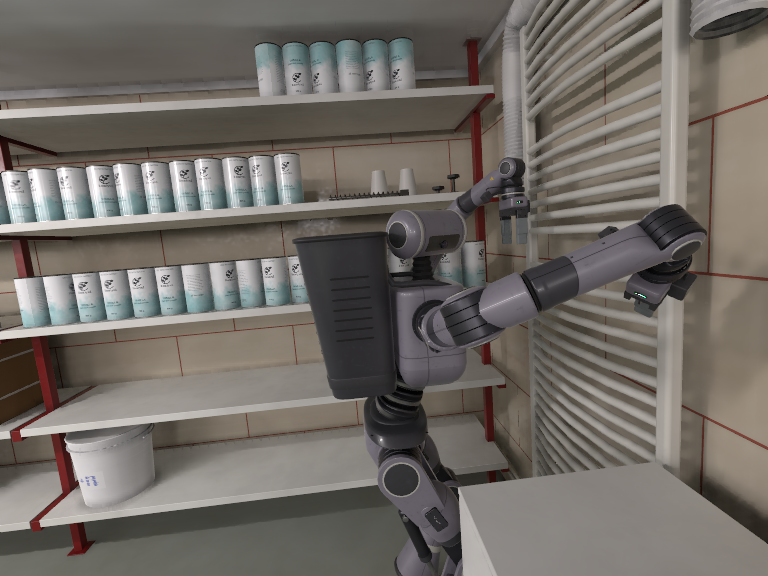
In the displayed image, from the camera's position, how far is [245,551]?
67.48 inches

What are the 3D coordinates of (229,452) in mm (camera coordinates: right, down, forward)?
(-810, 862, 1986)

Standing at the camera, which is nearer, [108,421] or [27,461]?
[108,421]

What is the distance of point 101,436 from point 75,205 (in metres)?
0.96

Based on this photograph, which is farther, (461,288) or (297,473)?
(297,473)

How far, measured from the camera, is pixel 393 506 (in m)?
1.93

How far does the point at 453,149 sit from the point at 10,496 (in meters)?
2.71

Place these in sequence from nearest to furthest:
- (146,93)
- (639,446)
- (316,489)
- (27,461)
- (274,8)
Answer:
(639,446) → (274,8) → (316,489) → (146,93) → (27,461)

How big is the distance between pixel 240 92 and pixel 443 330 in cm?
182.1

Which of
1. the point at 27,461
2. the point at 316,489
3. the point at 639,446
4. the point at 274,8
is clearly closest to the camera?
the point at 639,446

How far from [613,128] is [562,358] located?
62.5cm

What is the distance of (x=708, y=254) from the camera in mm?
766

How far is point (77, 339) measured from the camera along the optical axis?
1978 millimetres

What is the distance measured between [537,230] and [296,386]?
4.024 ft

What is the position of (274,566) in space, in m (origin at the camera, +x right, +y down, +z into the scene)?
(-0.468, 1.191, 1.621)

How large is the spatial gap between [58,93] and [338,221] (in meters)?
1.45

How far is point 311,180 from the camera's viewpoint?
197.7 centimetres

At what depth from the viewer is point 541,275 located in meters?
0.53

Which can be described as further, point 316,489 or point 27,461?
point 27,461

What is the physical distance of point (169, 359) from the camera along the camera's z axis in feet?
6.66

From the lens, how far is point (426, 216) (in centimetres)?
101.7

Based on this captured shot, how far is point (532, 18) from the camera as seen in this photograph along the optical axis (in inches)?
44.85

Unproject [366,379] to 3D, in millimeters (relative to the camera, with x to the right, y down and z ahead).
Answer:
(-47, 243, 1008)
